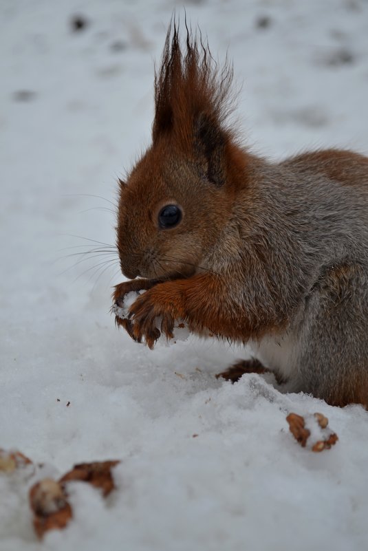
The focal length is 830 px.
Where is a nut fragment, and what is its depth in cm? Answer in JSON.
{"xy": [49, 506], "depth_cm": 30.9}
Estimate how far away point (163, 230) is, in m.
0.423
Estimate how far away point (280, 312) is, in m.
0.421
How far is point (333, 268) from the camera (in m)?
0.418
